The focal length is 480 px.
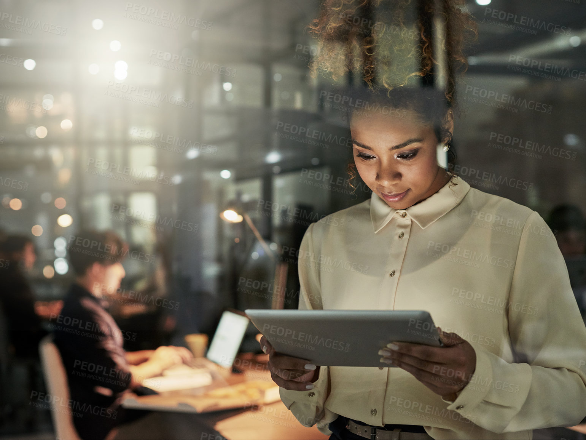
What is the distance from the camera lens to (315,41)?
66.8 inches

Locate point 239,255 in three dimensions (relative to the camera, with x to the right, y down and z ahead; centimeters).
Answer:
(-30, 20, 268)

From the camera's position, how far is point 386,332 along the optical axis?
1016mm

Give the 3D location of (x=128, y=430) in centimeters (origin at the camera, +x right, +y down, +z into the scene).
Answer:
(-86, 110, 250)

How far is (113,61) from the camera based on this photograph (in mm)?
3340

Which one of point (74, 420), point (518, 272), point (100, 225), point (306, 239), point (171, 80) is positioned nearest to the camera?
point (518, 272)

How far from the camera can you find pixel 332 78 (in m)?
1.54

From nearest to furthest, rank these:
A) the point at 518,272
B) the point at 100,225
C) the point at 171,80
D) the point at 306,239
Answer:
the point at 518,272 < the point at 306,239 < the point at 171,80 < the point at 100,225

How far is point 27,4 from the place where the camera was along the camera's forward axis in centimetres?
331

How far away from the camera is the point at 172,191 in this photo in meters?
3.36

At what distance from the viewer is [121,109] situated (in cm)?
378

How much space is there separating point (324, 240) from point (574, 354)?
746 mm

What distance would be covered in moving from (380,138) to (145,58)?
2.20 metres

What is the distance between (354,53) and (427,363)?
3.03 ft

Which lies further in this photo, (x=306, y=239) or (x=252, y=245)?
(x=252, y=245)

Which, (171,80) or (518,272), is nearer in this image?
(518,272)

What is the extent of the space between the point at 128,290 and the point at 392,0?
2.91 m

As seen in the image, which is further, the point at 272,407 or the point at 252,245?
the point at 252,245

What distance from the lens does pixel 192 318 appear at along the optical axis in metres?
3.11

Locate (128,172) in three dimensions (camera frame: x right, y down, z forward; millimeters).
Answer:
(-1243, -359, 3623)

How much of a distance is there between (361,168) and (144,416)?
184 centimetres

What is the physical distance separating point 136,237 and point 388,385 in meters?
2.74

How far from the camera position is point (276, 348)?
121 cm
